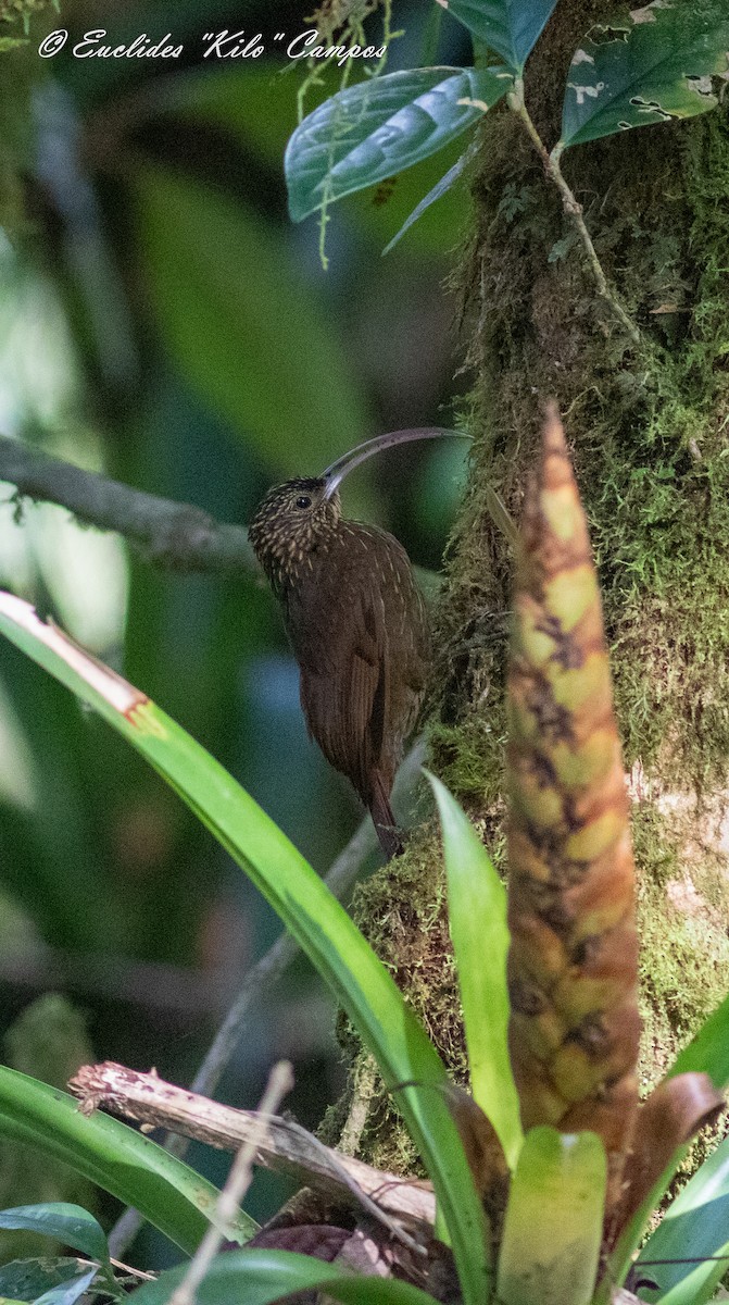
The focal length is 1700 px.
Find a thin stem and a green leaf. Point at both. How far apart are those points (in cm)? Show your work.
Thin stem: pixel (572, 209), depth ≈ 74.4 cm
Green leaf: pixel (479, 967), depth ≈ 60.2 cm
Gap in the image plane ≈ 30.9 cm
Depth gap = 74.4 - 60.2 = 14.2 cm
Distance = √(gap in the image plane² + depth gap²) = √(30.9² + 14.2²) = 34.0 cm
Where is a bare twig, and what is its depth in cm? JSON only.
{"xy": [267, 1150], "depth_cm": 59.9}
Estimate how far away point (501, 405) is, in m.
0.825
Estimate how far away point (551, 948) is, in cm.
54.6
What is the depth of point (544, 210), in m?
0.807
